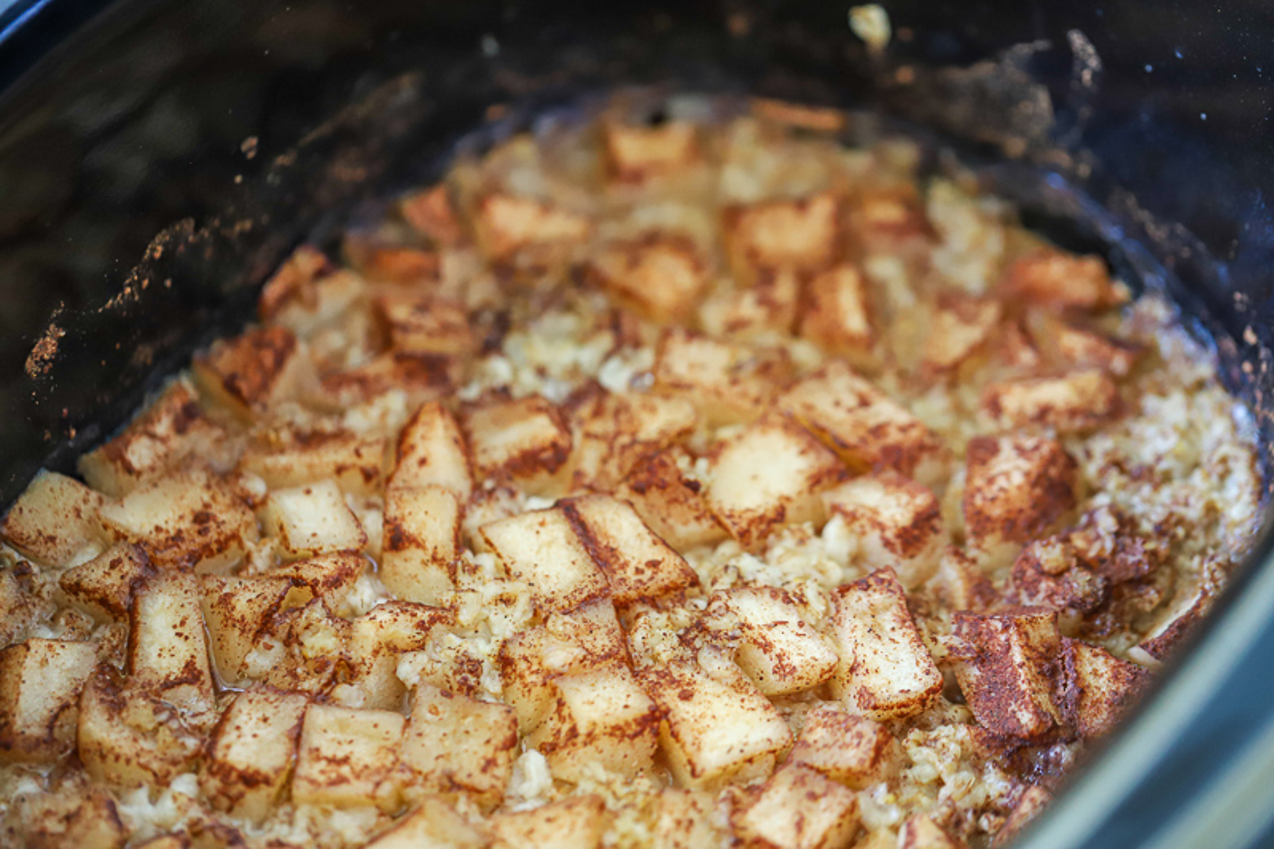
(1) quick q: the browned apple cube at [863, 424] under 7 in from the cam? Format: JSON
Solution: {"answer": false}
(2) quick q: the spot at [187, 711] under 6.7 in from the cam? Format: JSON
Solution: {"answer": false}
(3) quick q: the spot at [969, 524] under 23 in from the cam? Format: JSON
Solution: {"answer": true}
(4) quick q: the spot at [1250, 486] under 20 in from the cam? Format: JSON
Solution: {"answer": true}
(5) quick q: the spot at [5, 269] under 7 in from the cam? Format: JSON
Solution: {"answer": false}
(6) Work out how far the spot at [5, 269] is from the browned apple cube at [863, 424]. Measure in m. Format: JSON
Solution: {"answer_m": 0.123}
